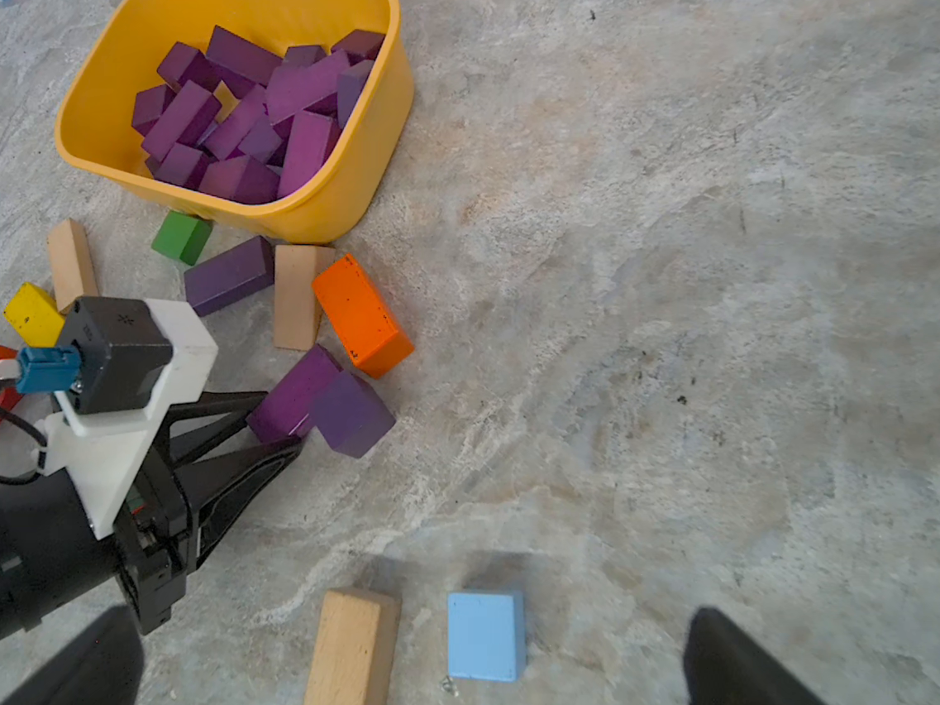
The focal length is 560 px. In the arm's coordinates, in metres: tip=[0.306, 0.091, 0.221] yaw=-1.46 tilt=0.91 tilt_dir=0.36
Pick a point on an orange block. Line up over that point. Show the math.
Orange block: pixel (374, 342)
Going straight down, the gripper lands at: (556, 599)
Gap right in the picture ≈ -0.088 m
Gap up in the picture ≈ 0.123 m
Picture right, in the arm's axes = (cos(yaw), sin(yaw)) = (cos(-1.46), sin(-1.46)) = (0.111, -0.994)
Picture up, in the arm's axes = (-sin(yaw), cos(yaw)) = (0.994, 0.111)
Move = gap right · picture right + gap up · picture up = -0.088 · (0.111, -0.994) + 0.123 · (0.994, 0.111) = (0.112, 0.101) m
Goal = tip + move = (0.306, 0.091) + (0.112, 0.101) = (0.418, 0.192) m
Distance to move = √(0.112² + 0.101²) = 0.151 m
Lined up already (within 0.02 m)? 0.151 ≥ 0.02, so no
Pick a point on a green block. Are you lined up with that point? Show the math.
Green block: pixel (182, 235)
Going straight down, the gripper lands at: (556, 599)
Gap right in the picture ≈ -0.249 m
Gap up in the picture ≈ 0.224 m
Picture right, in the arm's axes = (cos(yaw), sin(yaw)) = (cos(-1.46), sin(-1.46)) = (0.111, -0.994)
Picture up, in the arm's axes = (-sin(yaw), cos(yaw)) = (0.994, 0.111)
Move = gap right · picture right + gap up · picture up = -0.249 · (0.111, -0.994) + 0.224 · (0.994, 0.111) = (0.195, 0.272) m
Goal = tip + move = (0.306, 0.091) + (0.195, 0.272) = (0.501, 0.363) m
Distance to move = √(0.195² + 0.272²) = 0.335 m
Lined up (within 0.02 m)? 0.335 ≥ 0.02, so no
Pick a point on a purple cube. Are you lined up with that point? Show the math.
Purple cube: pixel (281, 418)
Going straight down, the gripper lands at: (556, 599)
Gap right in the picture ≈ -0.152 m
Gap up in the picture ≈ 0.090 m
Picture right, in the arm's axes = (cos(yaw), sin(yaw)) = (cos(-1.46), sin(-1.46)) = (0.111, -0.994)
Picture up, in the arm's axes = (-sin(yaw), cos(yaw)) = (0.994, 0.111)
Move = gap right · picture right + gap up · picture up = -0.152 · (0.111, -0.994) + 0.090 · (0.994, 0.111) = (0.073, 0.161) m
Goal = tip + move = (0.306, 0.091) + (0.073, 0.161) = (0.379, 0.252) m
Distance to move = √(0.073² + 0.161²) = 0.177 m
Lined up (within 0.02 m)? 0.177 ≥ 0.02, so no
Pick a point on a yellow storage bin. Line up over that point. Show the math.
Yellow storage bin: pixel (281, 4)
Going straight down, the gripper lands at: (556, 599)
Gap right in the picture ≈ -0.159 m
Gap up in the picture ≈ 0.365 m
Picture right, in the arm's axes = (cos(yaw), sin(yaw)) = (cos(-1.46), sin(-1.46)) = (0.111, -0.994)
Picture up, in the arm's axes = (-sin(yaw), cos(yaw)) = (0.994, 0.111)
Move = gap right · picture right + gap up · picture up = -0.159 · (0.111, -0.994) + 0.365 · (0.994, 0.111) = (0.345, 0.199) m
Goal = tip + move = (0.306, 0.091) + (0.345, 0.199) = (0.651, 0.290) m
Distance to move = √(0.345² + 0.199²) = 0.398 m
Lined up already (within 0.02 m)? 0.398 ≥ 0.02, so no
